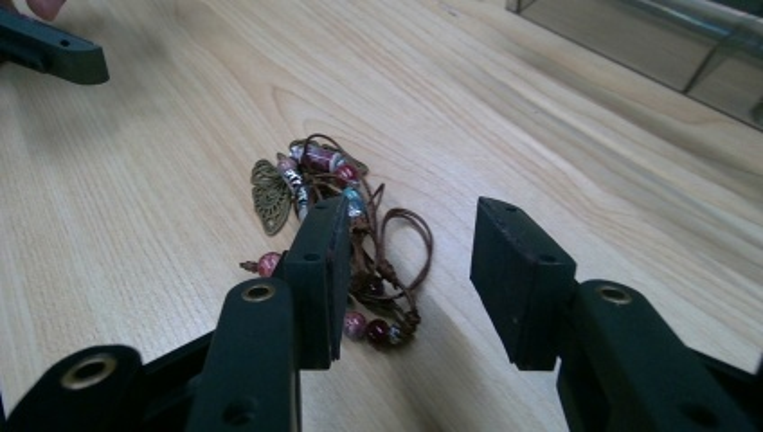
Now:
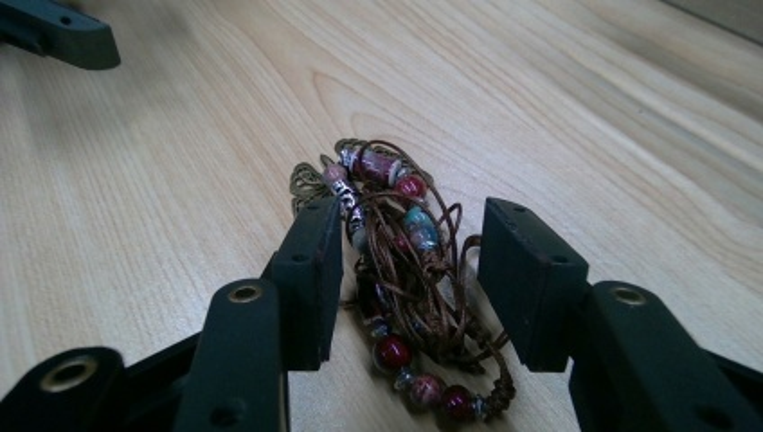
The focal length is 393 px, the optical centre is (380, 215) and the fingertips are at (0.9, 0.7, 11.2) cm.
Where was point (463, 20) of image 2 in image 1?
[399, 43]
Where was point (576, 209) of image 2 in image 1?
[481, 188]
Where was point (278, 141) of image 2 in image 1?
[242, 143]
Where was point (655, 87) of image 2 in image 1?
[549, 93]
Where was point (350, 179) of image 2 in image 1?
[299, 169]
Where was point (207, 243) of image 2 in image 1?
[181, 226]
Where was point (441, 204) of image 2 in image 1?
[368, 184]
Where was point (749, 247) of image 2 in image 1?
[608, 210]
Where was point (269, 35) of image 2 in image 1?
[236, 57]
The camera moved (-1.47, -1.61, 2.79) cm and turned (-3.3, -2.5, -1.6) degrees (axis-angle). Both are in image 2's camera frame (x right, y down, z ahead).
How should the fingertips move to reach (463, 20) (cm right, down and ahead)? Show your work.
In image 1: (399, 43)
Lens distortion: small
Without the rotation = (399, 43) rotated by (3.3, 2.5, 1.6) degrees = (422, 16)
Shift in x = 422 - 463 = -41 px
Pixels from centre = 422 - 380 = 42 px
Depth = (focal length · move right - pixels from centre · move ahead) / shift = (393 · (-1.47) - 42 · 2.79) / (-41) = (-577.71 - 117.18) / (-41) = -694.89 / (-41) = 16.9 cm
Right of the camera = (x - centre x) · depth / focal length = (463 - 380) · 16.9 / 393 = 3.6 cm
Down from the camera = (y - centre y) · depth / focal length = (20 - 215) · 16.9 / 393 = -8.4 cm
Offset = (right, down, depth) - fingertips = (3.6, -8.4, 16.9) - (0.9, 0.7, 11.2) = (2.7, -9.1, 5.7) cm
Between the fingers? no
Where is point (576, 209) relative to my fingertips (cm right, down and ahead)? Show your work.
In image 1: (481, 188)
Lens distortion: small
Without the rotation = (481, 188) rotated by (3.3, 2.5, 1.6) degrees = (501, 168)
Shift in x = 501 - 576 = -75 px
Pixels from centre = 501 - 380 = 121 px
Depth = (focal length · move right - pixels from centre · move ahead) / shift = (393 · (-1.47) - 121 · 2.79) / (-75) = (-577.71 - 337.59) / (-75) = -915.3 / (-75) = 12.2 cm
Right of the camera = (x - centre x) · depth / focal length = (576 - 380) · 12.2 / 393 = 6.1 cm
Down from the camera = (y - centre y) · depth / focal length = (209 - 215) · 12.2 / 393 = -0.2 cm
Offset = (right, down, depth) - fingertips = (6.1, -0.2, 12.2) - (0.9, 0.7, 11.2) = (5.2, -0.9, 1.0) cm
Between the fingers? no
